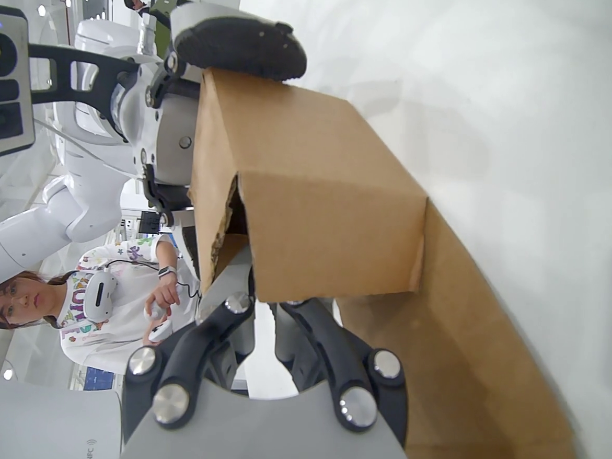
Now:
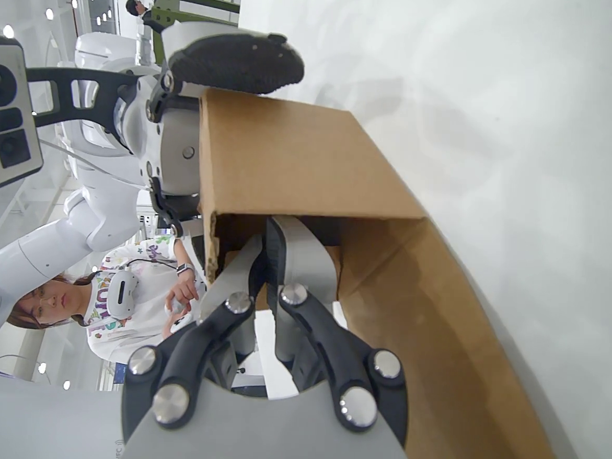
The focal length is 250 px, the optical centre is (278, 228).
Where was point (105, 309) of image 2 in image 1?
[80, 311]
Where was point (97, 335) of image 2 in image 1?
[72, 339]
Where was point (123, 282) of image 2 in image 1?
[101, 284]
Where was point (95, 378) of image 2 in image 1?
[64, 386]
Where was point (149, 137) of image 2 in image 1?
[146, 123]
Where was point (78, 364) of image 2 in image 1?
[46, 371]
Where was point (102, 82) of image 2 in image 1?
[102, 66]
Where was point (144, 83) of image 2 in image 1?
[146, 69]
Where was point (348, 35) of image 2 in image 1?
[347, 38]
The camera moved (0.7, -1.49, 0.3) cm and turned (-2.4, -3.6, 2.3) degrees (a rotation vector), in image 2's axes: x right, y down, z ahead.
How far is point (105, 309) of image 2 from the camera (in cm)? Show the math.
In image 1: (80, 311)
Lens distortion: too large to triangulate
Depth: about 78.8 cm
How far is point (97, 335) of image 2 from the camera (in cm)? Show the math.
In image 1: (72, 339)
Lens distortion: too large to triangulate
Depth: about 77.5 cm
